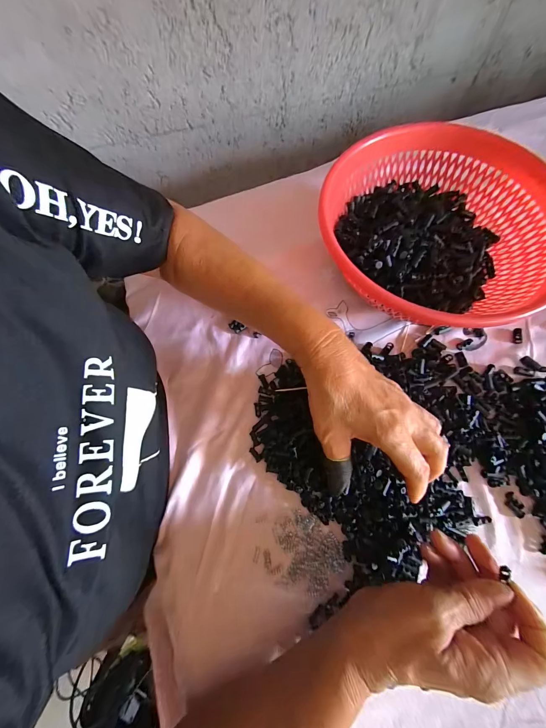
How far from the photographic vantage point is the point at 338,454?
0.247m

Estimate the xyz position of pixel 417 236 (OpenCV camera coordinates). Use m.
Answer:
(0.165, -0.145, 0.326)

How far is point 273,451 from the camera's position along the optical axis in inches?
11.96

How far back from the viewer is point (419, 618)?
0.628ft

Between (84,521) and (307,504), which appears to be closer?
(84,521)

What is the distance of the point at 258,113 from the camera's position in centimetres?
56.8

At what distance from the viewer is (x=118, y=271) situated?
0.274 m

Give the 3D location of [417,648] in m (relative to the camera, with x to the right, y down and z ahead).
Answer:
(0.093, 0.183, 0.184)

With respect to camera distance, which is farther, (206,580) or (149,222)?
(206,580)

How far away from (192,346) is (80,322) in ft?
0.552

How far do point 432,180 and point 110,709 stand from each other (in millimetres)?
962

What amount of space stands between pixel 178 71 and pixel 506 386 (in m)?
0.682

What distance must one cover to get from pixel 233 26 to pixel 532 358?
641 mm

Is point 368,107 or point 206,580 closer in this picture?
point 206,580

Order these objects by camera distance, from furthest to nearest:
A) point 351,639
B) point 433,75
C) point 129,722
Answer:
point 433,75 → point 129,722 → point 351,639

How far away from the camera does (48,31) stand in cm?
39.8

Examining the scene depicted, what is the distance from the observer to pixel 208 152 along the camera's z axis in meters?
0.606

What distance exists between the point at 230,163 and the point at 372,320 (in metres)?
0.528

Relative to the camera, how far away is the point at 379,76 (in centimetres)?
56.3

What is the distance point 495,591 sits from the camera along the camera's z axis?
201 mm

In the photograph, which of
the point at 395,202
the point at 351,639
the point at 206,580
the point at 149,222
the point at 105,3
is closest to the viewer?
the point at 351,639

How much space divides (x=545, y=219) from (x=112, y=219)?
43.9 cm

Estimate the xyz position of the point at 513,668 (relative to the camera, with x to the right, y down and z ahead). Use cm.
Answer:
(14.9, 18.9, 17.7)
